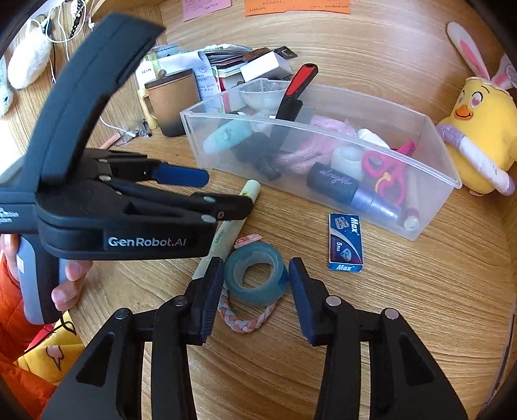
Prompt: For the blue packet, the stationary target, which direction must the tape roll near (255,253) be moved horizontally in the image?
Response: right

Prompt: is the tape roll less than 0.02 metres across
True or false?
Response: false

